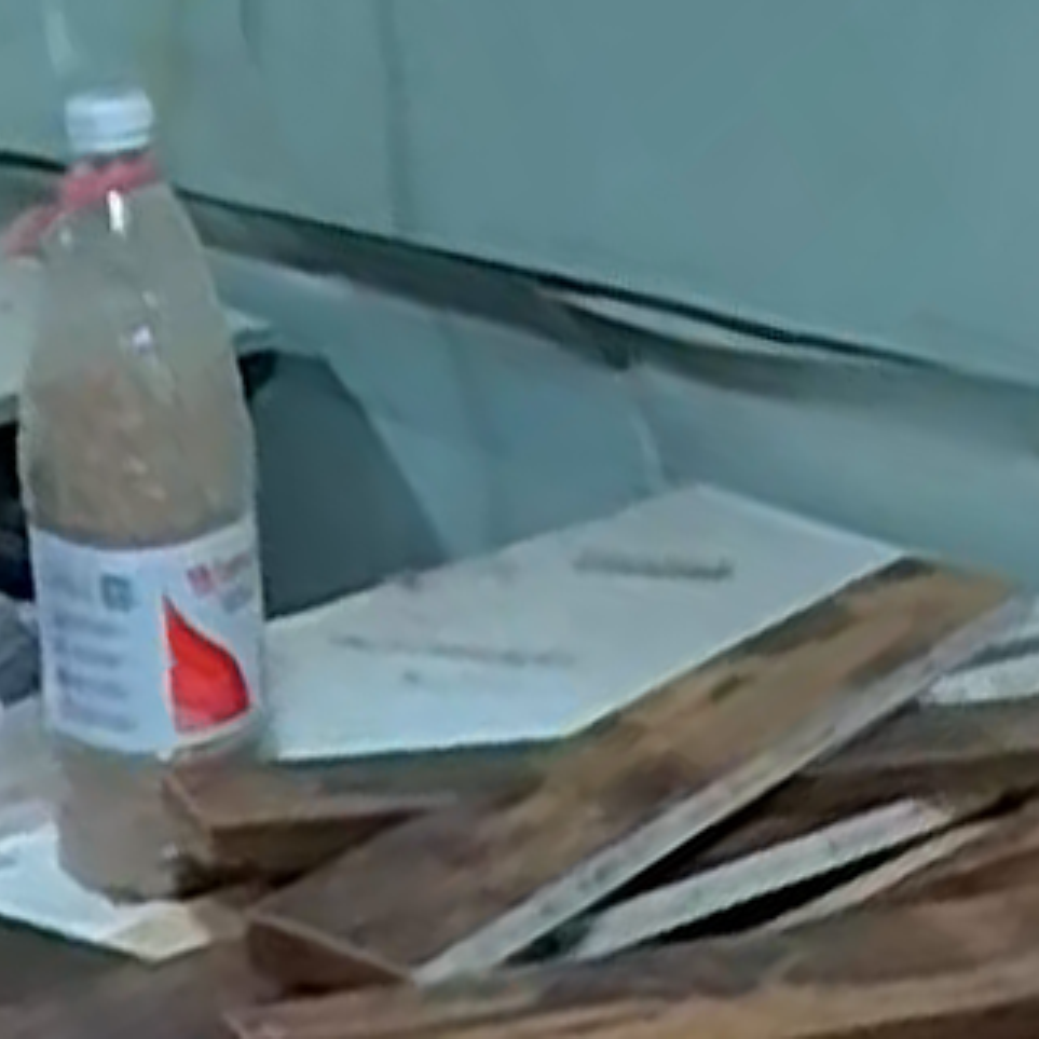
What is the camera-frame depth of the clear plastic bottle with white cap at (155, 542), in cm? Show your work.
Edges: (113, 87), (165, 898)
Actual span across the view ≈ 31.4 cm
Apparent span = √((165 − 113)² + (898 − 87)²) = 813 px
Focal length ≈ 2490 px
Depth = focal length × actual span ÷ apparent span = 2490 × 31.4 ÷ 813 = 96.2 cm
